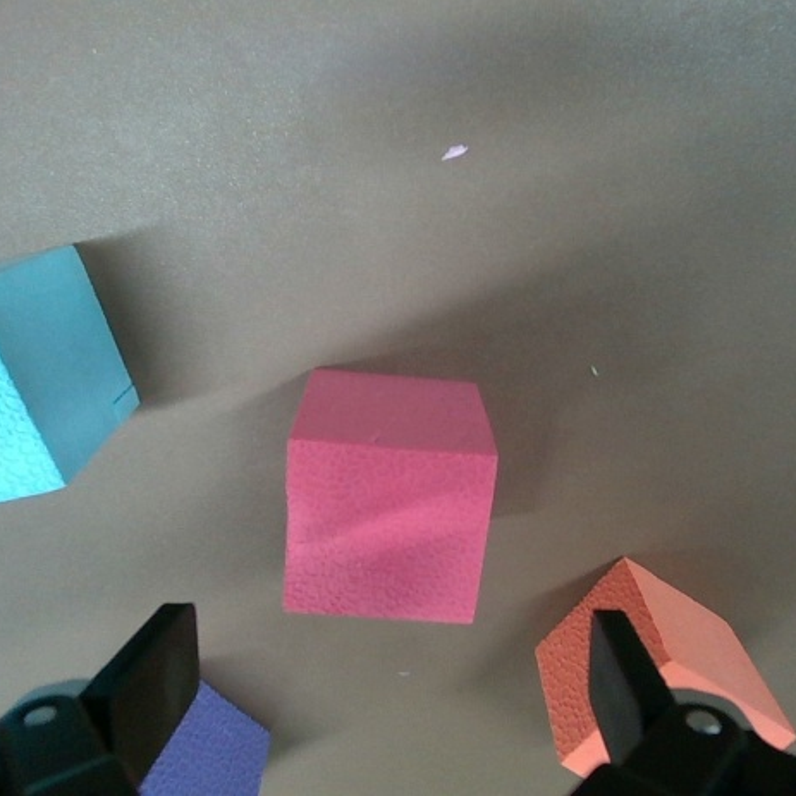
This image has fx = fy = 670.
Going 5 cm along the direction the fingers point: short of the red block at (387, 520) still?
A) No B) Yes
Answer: A
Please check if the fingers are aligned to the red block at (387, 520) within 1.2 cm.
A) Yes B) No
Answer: B
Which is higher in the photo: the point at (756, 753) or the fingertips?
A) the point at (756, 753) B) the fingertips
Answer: B
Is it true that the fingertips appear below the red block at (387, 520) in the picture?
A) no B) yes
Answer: B
